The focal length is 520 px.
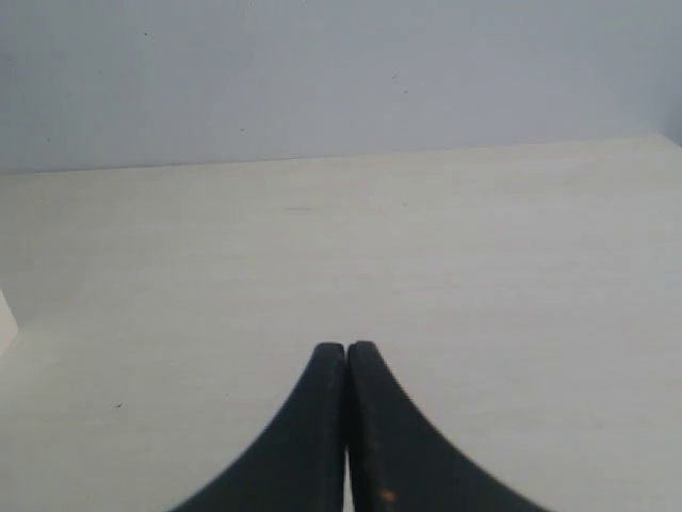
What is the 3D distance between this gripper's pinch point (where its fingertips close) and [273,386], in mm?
259

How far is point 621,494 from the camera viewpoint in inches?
11.41

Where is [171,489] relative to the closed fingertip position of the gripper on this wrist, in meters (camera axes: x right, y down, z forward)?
(-0.098, 0.111, 0.184)

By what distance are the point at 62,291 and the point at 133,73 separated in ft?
0.978

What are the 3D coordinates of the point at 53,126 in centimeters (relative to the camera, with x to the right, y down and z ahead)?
(-36.4, -14.0, 67.6)

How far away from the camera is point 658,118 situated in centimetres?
66.8

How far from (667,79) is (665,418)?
0.475m

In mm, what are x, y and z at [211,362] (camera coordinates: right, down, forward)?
(-94, 93, 388)

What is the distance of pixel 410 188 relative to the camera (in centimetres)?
61.0

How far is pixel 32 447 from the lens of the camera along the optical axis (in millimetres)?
331

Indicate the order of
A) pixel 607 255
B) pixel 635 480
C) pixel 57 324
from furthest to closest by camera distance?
1. pixel 607 255
2. pixel 57 324
3. pixel 635 480

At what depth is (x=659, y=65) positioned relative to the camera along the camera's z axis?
0.633 meters

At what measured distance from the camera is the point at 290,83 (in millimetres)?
645

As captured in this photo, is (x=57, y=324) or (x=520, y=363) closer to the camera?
(x=520, y=363)

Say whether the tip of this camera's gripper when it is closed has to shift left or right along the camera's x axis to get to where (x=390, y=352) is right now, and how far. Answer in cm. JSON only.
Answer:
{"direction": "right", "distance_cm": 3.6}

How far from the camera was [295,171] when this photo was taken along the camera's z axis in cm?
66.6

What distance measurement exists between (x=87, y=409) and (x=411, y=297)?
0.253 m

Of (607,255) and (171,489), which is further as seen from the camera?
(607,255)

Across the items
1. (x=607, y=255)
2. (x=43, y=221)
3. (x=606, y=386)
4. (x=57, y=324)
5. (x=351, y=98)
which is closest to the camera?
(x=606, y=386)

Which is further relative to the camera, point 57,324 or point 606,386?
point 57,324

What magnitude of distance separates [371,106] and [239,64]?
6.61 inches

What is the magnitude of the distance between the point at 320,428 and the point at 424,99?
61.7cm

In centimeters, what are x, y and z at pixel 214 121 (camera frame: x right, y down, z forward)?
(-15.9, -14.6, 67.1)

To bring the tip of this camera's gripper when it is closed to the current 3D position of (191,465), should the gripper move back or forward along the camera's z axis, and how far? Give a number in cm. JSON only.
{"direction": "forward", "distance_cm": 19.6}

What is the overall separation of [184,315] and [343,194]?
0.244 metres

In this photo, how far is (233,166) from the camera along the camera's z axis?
27.10 inches

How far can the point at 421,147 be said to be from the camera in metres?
0.689
